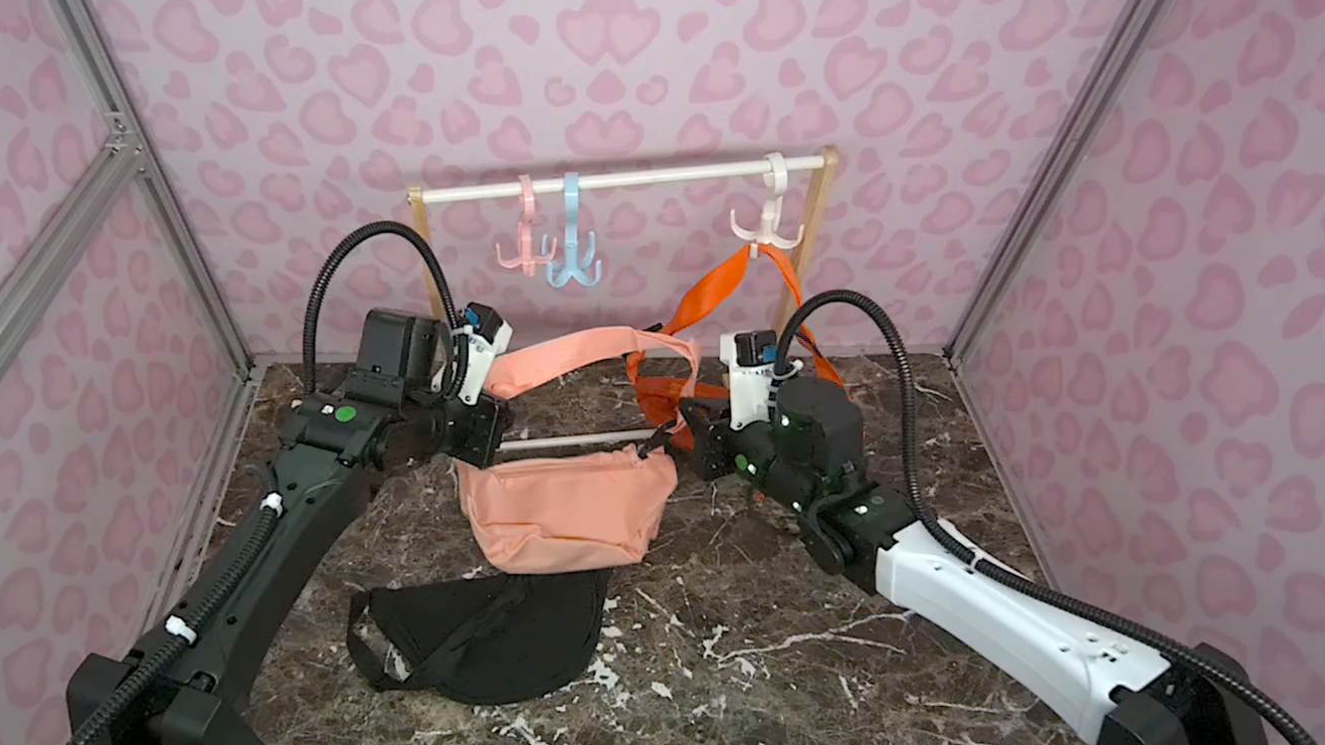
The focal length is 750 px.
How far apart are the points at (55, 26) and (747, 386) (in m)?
0.850
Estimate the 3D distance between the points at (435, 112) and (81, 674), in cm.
76.3
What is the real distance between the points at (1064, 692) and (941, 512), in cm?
60.8
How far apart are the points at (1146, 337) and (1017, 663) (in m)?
0.607
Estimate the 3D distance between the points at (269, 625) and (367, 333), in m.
0.240
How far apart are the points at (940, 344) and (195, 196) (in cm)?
118.1
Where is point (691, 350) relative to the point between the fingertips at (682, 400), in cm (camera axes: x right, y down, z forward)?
0.3, -5.1, -4.2
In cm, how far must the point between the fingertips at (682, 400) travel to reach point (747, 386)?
11.3
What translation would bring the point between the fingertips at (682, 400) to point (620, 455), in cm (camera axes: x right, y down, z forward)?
-5.5, 6.7, 14.0
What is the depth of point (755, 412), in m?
0.736
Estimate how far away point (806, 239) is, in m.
0.849
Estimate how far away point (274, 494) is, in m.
0.515
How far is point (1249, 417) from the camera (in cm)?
76.3
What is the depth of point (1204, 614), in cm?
81.5
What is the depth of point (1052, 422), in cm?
105.7
